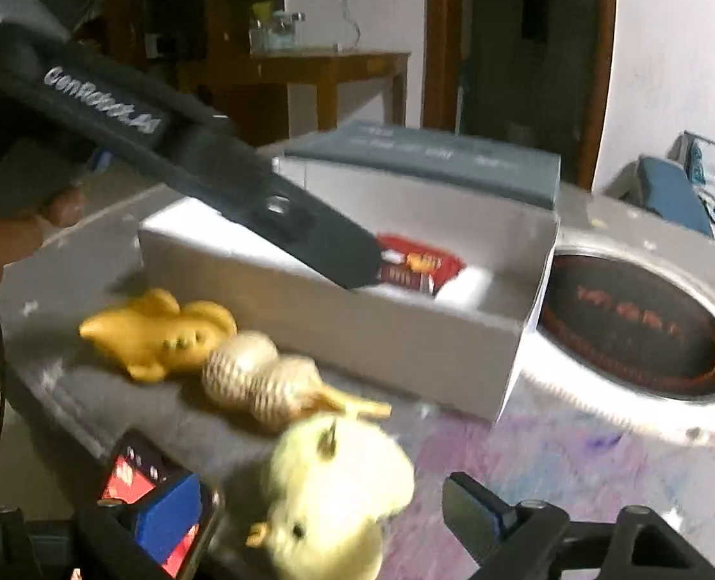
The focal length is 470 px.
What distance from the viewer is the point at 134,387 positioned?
0.276 m

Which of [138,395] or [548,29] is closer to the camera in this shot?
[138,395]

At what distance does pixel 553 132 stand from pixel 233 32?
96.91 inches

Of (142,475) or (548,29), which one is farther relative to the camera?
(548,29)

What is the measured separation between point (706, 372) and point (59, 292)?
57.5 centimetres

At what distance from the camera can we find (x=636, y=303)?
1.298 ft

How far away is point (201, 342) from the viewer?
10.31 inches

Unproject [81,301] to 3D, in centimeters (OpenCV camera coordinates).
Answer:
(-23.7, 0.3, 36.2)

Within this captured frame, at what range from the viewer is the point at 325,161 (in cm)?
44.8

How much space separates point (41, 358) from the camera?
0.972 feet

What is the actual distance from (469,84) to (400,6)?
5.973 feet

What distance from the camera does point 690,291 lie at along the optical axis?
1.406ft

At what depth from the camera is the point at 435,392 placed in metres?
0.266

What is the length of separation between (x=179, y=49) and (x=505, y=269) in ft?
14.503

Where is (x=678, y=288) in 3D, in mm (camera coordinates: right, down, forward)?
(349, -15, 431)

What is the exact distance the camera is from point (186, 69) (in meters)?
1.847

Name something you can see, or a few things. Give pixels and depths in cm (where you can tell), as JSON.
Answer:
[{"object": "flat yellow-brown rubber animal toy", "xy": [159, 333], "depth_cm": 26.3}, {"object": "soft pale-yellow plush chick", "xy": [333, 511]}, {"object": "lit red screen", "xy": [127, 481], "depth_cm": 21.1}, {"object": "shiny gold peanut-shaped toy", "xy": [262, 383], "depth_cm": 23.5}]

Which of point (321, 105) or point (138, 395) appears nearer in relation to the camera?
point (138, 395)
